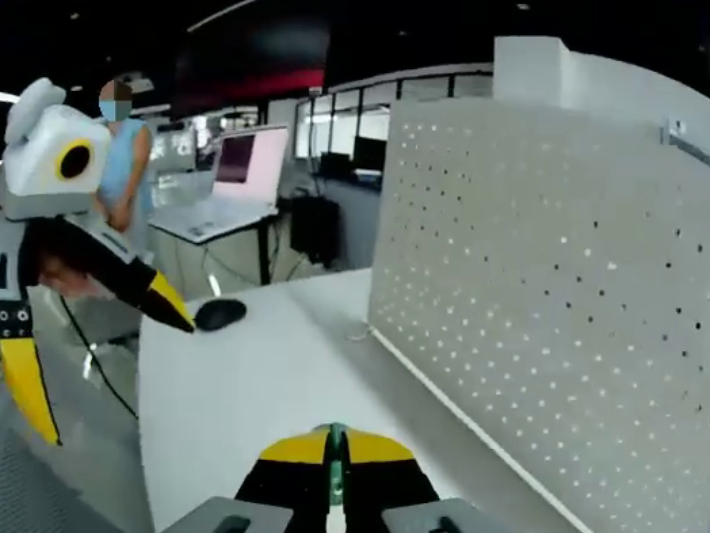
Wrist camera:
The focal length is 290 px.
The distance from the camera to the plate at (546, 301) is 226 mm.
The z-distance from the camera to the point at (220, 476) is 213 mm.
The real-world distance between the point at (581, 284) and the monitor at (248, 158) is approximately 846 mm.
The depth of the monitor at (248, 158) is 777 mm.
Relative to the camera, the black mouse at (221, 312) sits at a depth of 460 mm.
